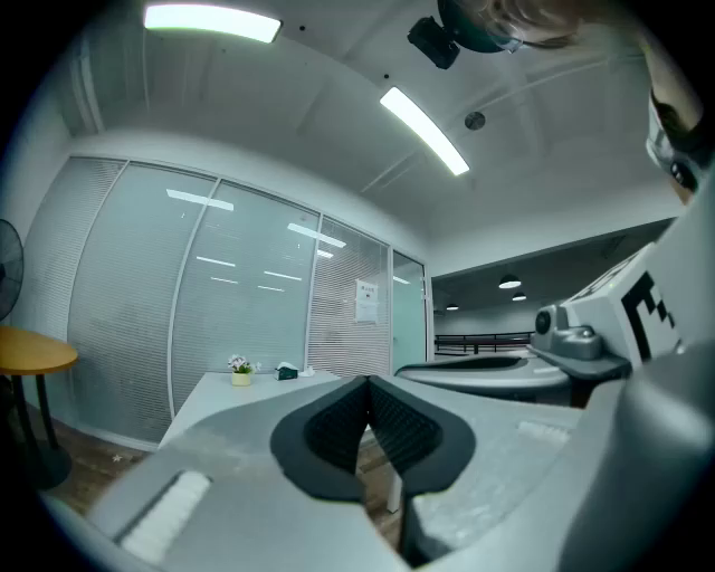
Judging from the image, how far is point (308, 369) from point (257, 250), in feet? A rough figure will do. About 4 ft.
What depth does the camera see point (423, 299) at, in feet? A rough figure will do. About 9 ft.
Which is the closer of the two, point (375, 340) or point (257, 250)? Point (257, 250).
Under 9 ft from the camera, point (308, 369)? Yep.
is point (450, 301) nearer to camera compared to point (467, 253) Nope.
